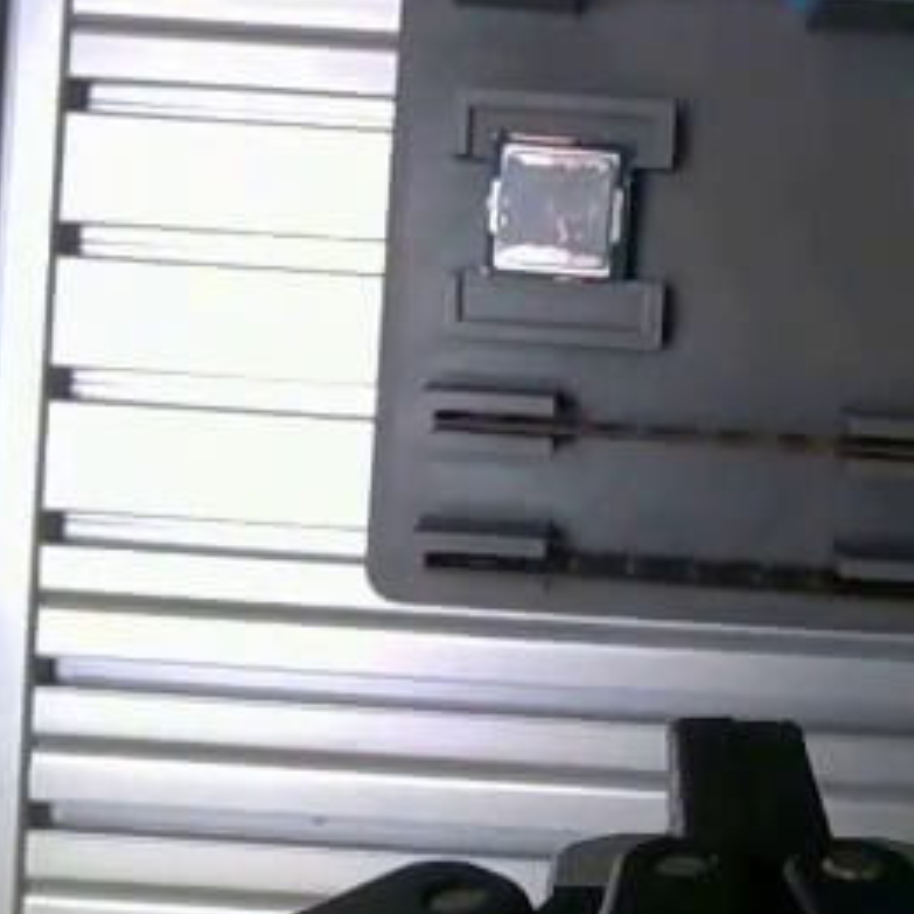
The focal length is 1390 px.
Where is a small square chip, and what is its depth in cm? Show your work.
Position in the image: (555, 190)
Edge pixels: (492, 201), (628, 216)
Span in pixels = sqrt((628 - 492)^2 + (216 - 201)^2) = 137 px
Real span: about 3.5 cm
Depth = focal length * real span / span in pixels = 1390 * 3.5 / 137 = 35.5 cm
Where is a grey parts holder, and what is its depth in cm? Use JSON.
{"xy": [803, 425], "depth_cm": 36.9}
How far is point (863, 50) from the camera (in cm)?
36.8
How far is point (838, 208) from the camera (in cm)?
36.8
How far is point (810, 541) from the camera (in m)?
0.369
